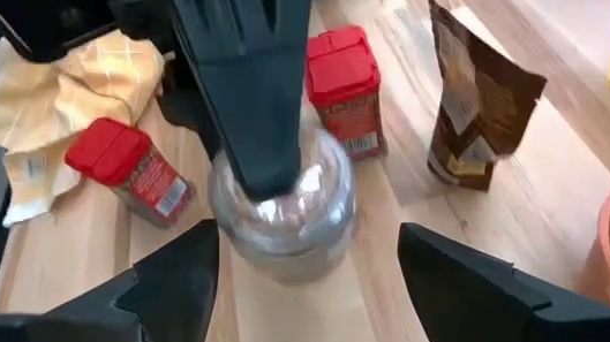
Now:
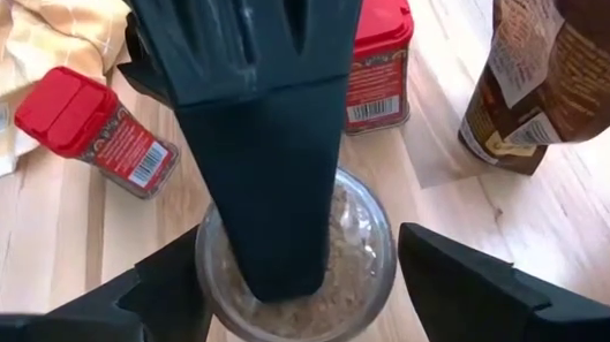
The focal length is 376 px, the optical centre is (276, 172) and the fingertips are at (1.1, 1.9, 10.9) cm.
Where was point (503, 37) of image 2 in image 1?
[448, 82]
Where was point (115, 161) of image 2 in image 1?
[146, 191]
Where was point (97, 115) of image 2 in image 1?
[134, 152]
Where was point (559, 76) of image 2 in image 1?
[484, 106]
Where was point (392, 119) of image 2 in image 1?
[373, 152]
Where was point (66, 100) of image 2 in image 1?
[109, 141]
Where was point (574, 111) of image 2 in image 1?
[499, 131]
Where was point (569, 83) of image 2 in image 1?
[490, 111]
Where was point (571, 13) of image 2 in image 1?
[479, 62]
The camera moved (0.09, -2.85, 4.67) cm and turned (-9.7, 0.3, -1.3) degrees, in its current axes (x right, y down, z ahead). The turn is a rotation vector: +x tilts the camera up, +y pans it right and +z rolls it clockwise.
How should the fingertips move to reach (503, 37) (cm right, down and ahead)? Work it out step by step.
Match in image 1: (448, 82)
Lens distortion: small
Corrected for the turn = (448, 82) rotated by (9.7, -0.3, 1.3) degrees = (458, 16)
Parallax in x = 458 − 503 = -45 px
Pixels from centre = 458 − 276 = 182 px
Depth = (focal length × move right − pixels from centre × move ahead) / parallax = (376 × 0.09 − 182 × 4.67) / (-45) = (33.84 − 849.94) / (-45) = -816.1 / (-45) = 18.1 cm
Right of the camera ≈ 11.1 cm
Down from the camera ≈ -6.6 cm
Offset = (right, down, depth) − fingertips = (11.1, -6.6, 18.1) − (1.1, 1.9, 10.9) = (10.0, -8.5, 7.2) cm
Between the fingers? no
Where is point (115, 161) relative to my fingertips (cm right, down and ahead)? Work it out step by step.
Match in image 1: (146, 191)
Lens distortion: small
Corrected for the turn = (146, 191) rotated by (9.7, -0.3, 1.3) degrees = (143, 124)
Parallax in y = 124 − 161 = -37 px
Pixels from centre = 124 − 172 = -48 px
Depth = (focal length × move down − pixels from centre × move ahead) / parallax = (376 × (-2.85) − (-48) × 4.67) / (-37) = (-1071.6 − (-224.16)) / (-37) = -847.44 / (-37) = 22.9 cm
Right of the camera = (x − centre x) × depth / focal length = (115 − 276) × 22.9 / 376 = -9.8 cm
Down from the camera = (y − centre y) × depth / focal length = (161 − 172) × 22.9 / 376 = -0.7 cm
Offset = (right, down, depth) − fingertips = (-9.8, -0.7, 22.9) − (1.1, 1.9, 10.9) = (-10.9, -2.6, 12.0) cm
Between the fingers? no
